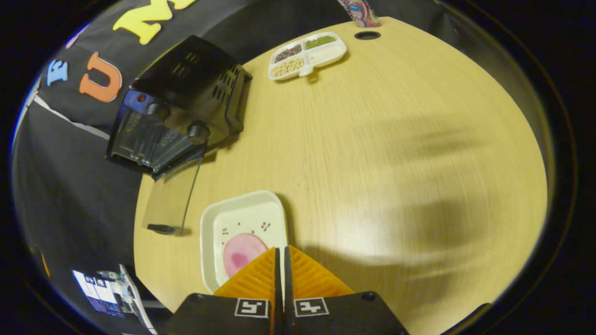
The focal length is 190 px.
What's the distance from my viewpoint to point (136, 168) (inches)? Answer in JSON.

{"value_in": 13.4}

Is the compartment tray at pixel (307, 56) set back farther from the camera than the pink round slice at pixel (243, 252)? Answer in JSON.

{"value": true}

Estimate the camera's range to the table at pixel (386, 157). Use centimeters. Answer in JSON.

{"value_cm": 14.9}

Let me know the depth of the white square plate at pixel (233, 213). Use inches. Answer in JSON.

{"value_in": 8.0}

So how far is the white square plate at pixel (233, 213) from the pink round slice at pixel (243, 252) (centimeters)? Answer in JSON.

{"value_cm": 5.6}

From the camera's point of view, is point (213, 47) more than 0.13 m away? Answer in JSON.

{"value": true}

